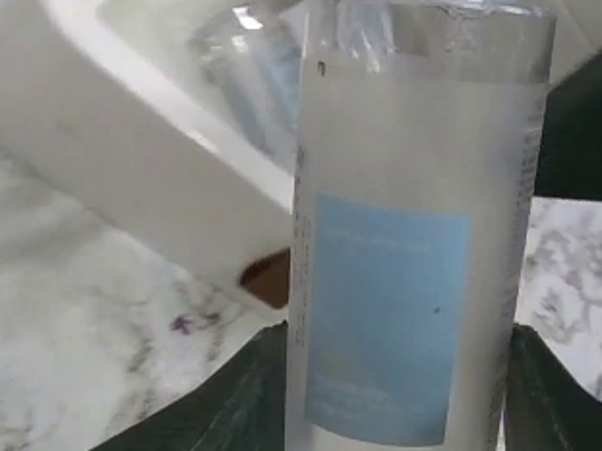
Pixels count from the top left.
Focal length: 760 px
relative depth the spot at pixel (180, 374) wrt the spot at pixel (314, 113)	206 millimeters
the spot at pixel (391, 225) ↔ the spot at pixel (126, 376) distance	220 millimeters
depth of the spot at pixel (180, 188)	288 millimeters
